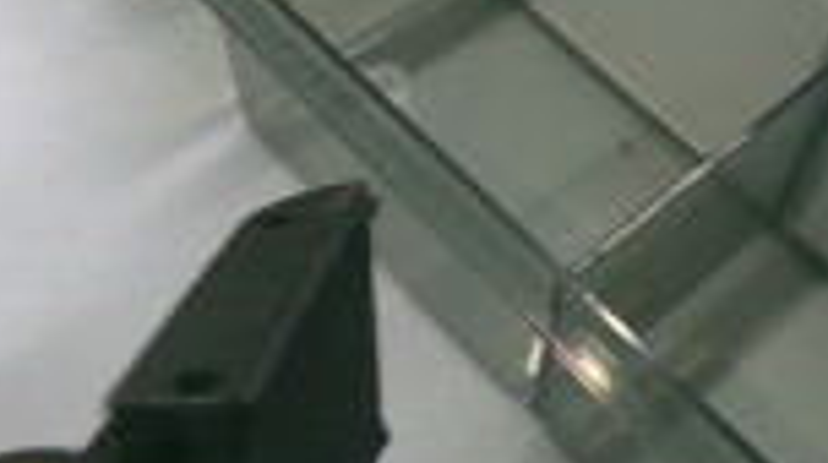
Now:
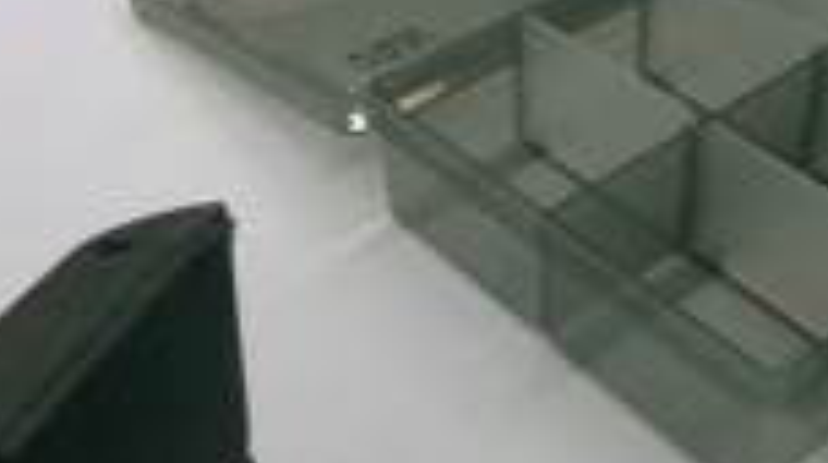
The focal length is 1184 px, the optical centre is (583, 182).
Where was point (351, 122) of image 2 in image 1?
out of view
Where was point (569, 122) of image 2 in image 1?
out of view
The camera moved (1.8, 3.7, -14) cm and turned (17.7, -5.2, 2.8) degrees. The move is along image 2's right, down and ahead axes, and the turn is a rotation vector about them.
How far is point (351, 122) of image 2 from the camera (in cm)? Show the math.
Same point in image 1: out of view, so can't triangulate
Depth by eye ≈ 30.0 cm
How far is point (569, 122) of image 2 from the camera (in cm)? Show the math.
Same point in image 1: out of view, so can't triangulate
Depth by eye ≈ 31.3 cm
